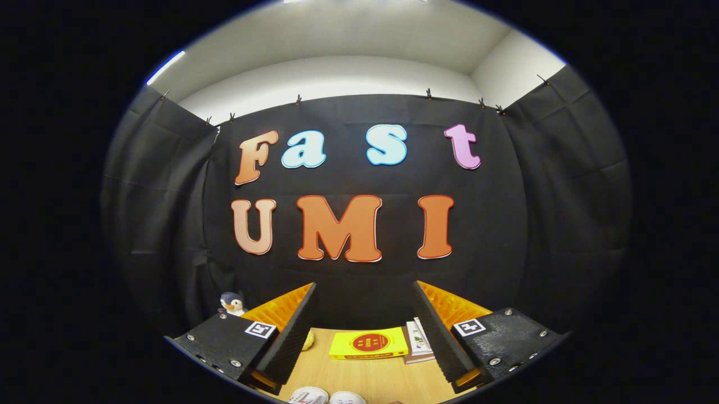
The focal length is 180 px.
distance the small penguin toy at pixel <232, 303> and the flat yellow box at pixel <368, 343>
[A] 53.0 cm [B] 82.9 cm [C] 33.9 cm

[A] 53.0 cm

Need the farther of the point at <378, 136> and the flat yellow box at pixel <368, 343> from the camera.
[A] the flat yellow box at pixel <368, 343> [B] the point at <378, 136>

[B] the point at <378, 136>

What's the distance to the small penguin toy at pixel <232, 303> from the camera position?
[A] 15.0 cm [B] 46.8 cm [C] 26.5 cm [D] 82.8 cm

[B] 46.8 cm

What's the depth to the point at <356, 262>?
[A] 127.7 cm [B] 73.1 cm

[B] 73.1 cm

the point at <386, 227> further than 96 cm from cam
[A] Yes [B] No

[B] No

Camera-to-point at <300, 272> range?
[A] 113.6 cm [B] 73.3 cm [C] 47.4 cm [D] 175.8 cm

[B] 73.3 cm

